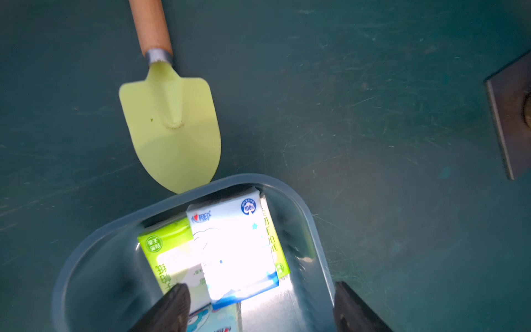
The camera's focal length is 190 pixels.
How far above or below the gripper's pointing line is the yellow-green toy trowel located at (166, 103) in the wrist camera image? (Unit: m) Just the number. Use signs: + is up.
+0.071

Should you shift left or right to be lined up with the blue cartoon packet located at (231, 242)?
left

Left or right: where is the yellow-green toy trowel located at (166, 103) relative to the jaws?
left

how far ahead along the gripper direction is the blue cartoon packet located at (231, 242)
(Unit: m) Just the number.
0.036

